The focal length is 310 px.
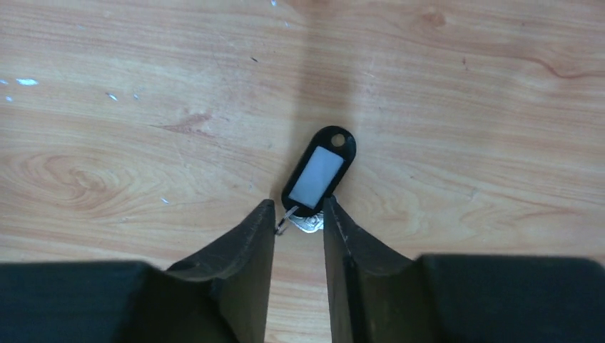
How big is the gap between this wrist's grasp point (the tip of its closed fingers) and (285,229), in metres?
0.017

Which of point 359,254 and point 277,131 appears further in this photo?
point 277,131

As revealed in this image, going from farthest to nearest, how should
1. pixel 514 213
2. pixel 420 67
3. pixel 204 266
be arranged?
pixel 514 213 > pixel 420 67 > pixel 204 266

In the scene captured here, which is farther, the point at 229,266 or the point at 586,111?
the point at 586,111

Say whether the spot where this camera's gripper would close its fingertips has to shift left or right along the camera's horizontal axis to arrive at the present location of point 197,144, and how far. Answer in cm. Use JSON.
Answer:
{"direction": "left", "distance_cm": 4.2}

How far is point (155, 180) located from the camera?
0.498 feet

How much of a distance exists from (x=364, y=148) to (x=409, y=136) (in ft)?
0.068

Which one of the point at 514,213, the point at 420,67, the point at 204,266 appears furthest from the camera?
the point at 514,213

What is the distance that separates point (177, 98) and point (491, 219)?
0.533 ft

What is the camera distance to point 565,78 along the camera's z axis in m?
0.127

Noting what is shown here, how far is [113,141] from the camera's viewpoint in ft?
0.475

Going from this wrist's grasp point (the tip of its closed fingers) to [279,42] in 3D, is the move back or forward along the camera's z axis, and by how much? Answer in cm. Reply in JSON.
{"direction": "back", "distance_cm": 2.3}

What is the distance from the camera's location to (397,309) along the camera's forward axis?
4.2 cm

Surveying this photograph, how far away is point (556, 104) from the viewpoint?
0.431ft

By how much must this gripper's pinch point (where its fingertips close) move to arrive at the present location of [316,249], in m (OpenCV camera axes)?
(0.015, 0.025, 0.015)

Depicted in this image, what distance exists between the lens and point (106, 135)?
144mm

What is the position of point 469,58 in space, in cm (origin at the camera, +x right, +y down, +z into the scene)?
(7.1, -4.6, 12.6)

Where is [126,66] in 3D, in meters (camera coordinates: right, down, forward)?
(-0.075, -0.045, 0.132)

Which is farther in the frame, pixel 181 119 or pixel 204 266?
pixel 181 119

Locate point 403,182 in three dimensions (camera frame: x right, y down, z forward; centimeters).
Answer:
(5.0, 0.6, 14.8)

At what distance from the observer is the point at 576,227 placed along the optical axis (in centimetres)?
15.3

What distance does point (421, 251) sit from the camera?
0.532ft

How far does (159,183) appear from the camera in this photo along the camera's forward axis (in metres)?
0.152

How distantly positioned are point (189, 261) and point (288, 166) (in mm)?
77

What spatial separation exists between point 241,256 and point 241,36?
9.0 centimetres

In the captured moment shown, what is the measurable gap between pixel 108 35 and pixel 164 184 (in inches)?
2.73

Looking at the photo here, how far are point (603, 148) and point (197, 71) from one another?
0.607ft
